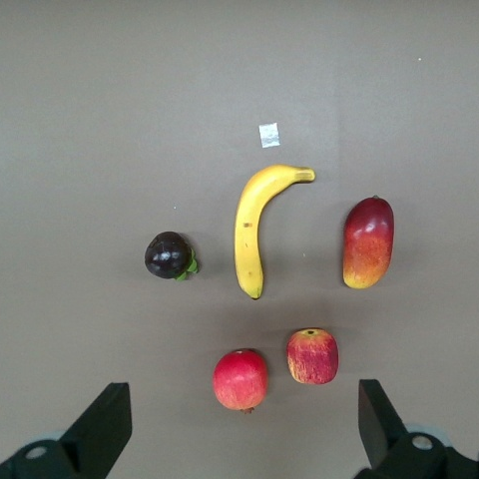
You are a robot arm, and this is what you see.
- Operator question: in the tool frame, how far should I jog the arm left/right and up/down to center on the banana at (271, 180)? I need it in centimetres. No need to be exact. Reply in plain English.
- The sideways and vertical offset from the gripper's axis to the banana at (271, 180) is 1 centimetre right and 11 centimetres up.
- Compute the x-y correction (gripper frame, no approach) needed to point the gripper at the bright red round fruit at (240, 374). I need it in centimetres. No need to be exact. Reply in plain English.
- The alignment correction needed for the bright red round fruit at (240, 374) in the gripper frame is 3 centimetres left and 14 centimetres down.
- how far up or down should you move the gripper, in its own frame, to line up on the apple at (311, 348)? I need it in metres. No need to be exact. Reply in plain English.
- The TCP, moving up or down in the gripper's frame to center on the apple at (311, 348), needs to go 0.10 metres down.
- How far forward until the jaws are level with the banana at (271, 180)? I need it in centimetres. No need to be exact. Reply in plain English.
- Projected onto the approach axis, the distance from the fingertips to the banana at (271, 180) comes to 34 centimetres.
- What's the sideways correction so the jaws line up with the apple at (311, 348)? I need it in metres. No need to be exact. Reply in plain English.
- Taken left-right from the claw, the apple at (311, 348) is located 0.06 metres right.
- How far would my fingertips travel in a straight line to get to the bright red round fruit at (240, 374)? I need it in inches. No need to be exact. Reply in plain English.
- The distance from the fingertips to the bright red round fruit at (240, 374) is 14 inches.
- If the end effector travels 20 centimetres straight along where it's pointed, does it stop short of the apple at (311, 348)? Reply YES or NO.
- YES
